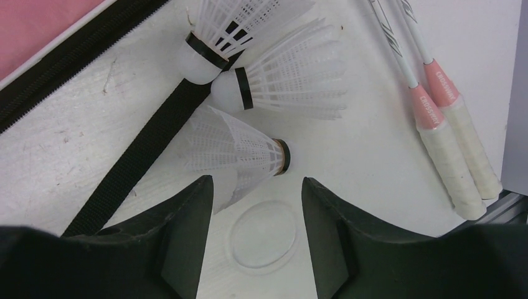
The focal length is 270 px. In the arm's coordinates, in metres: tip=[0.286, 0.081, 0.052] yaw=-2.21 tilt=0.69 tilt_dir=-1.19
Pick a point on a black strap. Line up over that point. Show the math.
Black strap: at (169, 118)
Going straight down, the gripper lands at: (256, 182)
Offset right in the image ≈ -0.039 m
Offset up in the image ≈ 0.029 m
Image right, in the arm's axes = (cos(yaw), sin(yaw)) = (cos(-2.21), sin(-2.21)) = (-0.597, -0.803)
Image up, in the arm's axes = (-sin(yaw), cos(yaw)) = (0.803, -0.597)
Move = offset right × image right + offset up × image up = -0.039 × (-0.597, -0.803) + 0.029 × (0.803, -0.597) = (0.047, 0.014) m
Target = tip + move = (0.286, 0.081) + (0.047, 0.014) = (0.333, 0.095) m
Length of the move = √(0.047² + 0.014²) = 0.049 m
Already lined up (within 0.02 m)? 0.049 ≥ 0.02, so no
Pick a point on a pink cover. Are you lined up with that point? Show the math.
Pink cover: at (35, 20)
Going straight down, the gripper lands at: (256, 182)
Offset right in the image ≈ -0.094 m
Offset up in the image ≈ 0.081 m
Image right, in the arm's axes = (cos(yaw), sin(yaw)) = (cos(-2.21), sin(-2.21)) = (-0.597, -0.803)
Image up, in the arm's axes = (-sin(yaw), cos(yaw)) = (0.803, -0.597)
Move = offset right × image right + offset up × image up = -0.094 × (-0.597, -0.803) + 0.081 × (0.803, -0.597) = (0.121, 0.027) m
Target = tip + move = (0.286, 0.081) + (0.121, 0.027) = (0.407, 0.108) m
Length of the move = √(0.121² + 0.027²) = 0.124 m
Lined up (within 0.02 m)? 0.124 ≥ 0.02, so no
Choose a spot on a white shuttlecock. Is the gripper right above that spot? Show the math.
White shuttlecock: at (290, 82)
Going straight down, the gripper lands at: (256, 182)
Offset right in the image ≈ 0.026 m
Offset up in the image ≈ 0.052 m
Image right, in the arm's axes = (cos(yaw), sin(yaw)) = (cos(-2.21), sin(-2.21)) = (-0.597, -0.803)
Image up, in the arm's axes = (-sin(yaw), cos(yaw)) = (0.803, -0.597)
Move = offset right × image right + offset up × image up = 0.026 × (-0.597, -0.803) + 0.052 × (0.803, -0.597) = (0.026, -0.052) m
Target = tip + move = (0.286, 0.081) + (0.026, -0.052) = (0.312, 0.029) m
Length of the move = √(0.026² + (-0.052)²) = 0.058 m
Lined up (within 0.02 m)? 0.058 ≥ 0.02, so no
